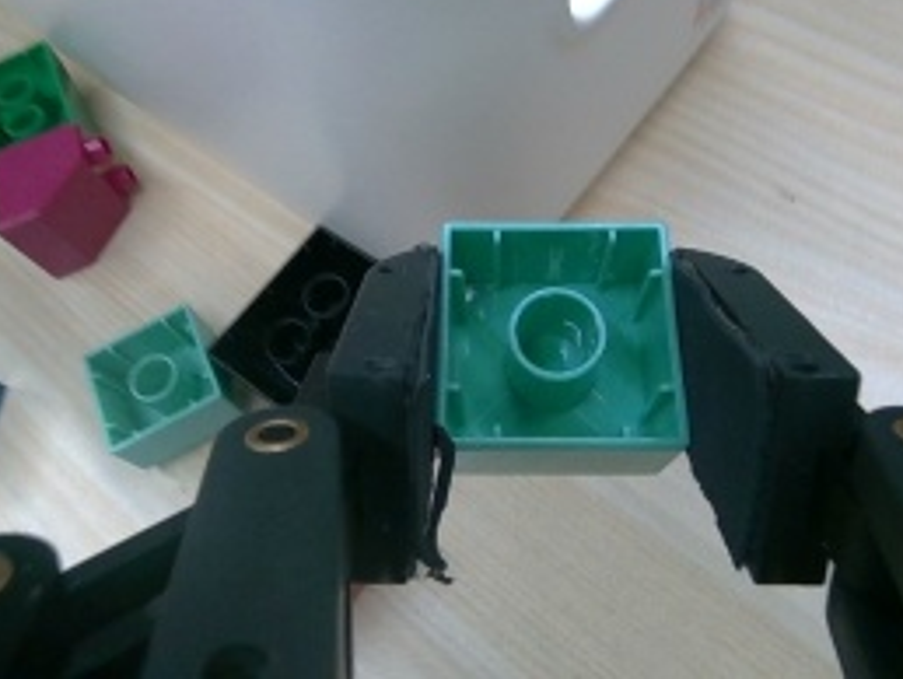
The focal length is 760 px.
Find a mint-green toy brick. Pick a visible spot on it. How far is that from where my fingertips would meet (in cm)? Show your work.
Where the fingertips would meet: pixel (549, 302), depth ≈ 11.2 cm
Mint-green toy brick: pixel (166, 407), depth ≈ 20.4 cm
Ahead = object depth − fingertip depth = 20.4 − 11.2 = 9.2 cm
Right of the fingertips ≈ -9.5 cm
Down from the fingertips ≈ 3.4 cm
Total distance = √(ahead² + right² + down²) = √(9.2² + (-9.5)² + 3.4²) = 13.7 cm
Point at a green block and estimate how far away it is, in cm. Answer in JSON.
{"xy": [530, 411], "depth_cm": 9.7}
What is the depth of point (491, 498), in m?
0.20
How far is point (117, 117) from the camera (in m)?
0.28
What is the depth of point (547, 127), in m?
0.17
